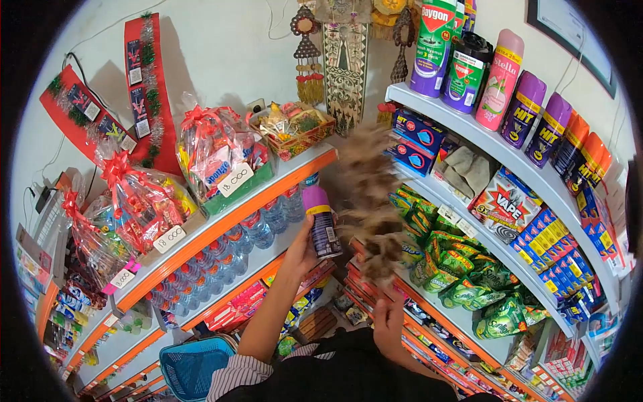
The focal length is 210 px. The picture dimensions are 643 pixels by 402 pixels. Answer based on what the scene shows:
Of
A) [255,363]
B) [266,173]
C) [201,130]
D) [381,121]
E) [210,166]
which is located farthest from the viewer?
[266,173]

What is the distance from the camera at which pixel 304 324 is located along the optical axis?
149.7 centimetres

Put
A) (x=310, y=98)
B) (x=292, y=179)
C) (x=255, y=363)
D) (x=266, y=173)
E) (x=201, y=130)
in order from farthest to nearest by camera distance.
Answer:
(x=310, y=98)
(x=292, y=179)
(x=266, y=173)
(x=201, y=130)
(x=255, y=363)

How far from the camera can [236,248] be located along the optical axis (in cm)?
75.7

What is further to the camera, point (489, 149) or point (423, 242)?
point (423, 242)

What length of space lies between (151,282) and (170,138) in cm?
40.9

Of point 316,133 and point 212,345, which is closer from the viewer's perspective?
point 316,133

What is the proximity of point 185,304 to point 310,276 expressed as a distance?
78.6cm

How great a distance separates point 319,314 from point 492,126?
1.68 metres

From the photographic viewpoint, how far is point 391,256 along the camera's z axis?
0.30 meters

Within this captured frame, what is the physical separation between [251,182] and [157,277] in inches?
15.24

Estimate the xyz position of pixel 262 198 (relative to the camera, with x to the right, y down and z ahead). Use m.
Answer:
(-0.180, -0.023, 0.558)

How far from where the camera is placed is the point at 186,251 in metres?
0.44

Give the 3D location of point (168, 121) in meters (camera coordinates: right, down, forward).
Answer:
(-0.455, -0.246, 0.421)

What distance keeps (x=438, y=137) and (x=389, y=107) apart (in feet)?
0.45

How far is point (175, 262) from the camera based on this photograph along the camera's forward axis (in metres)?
0.43

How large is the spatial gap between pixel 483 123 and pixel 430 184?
212 mm

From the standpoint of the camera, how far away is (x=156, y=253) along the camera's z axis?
0.38m

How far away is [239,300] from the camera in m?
0.87

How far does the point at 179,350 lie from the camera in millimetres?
611

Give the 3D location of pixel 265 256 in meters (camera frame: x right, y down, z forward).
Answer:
(-0.254, 0.203, 0.807)

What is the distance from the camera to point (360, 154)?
313mm

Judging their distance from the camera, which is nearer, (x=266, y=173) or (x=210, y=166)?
(x=210, y=166)
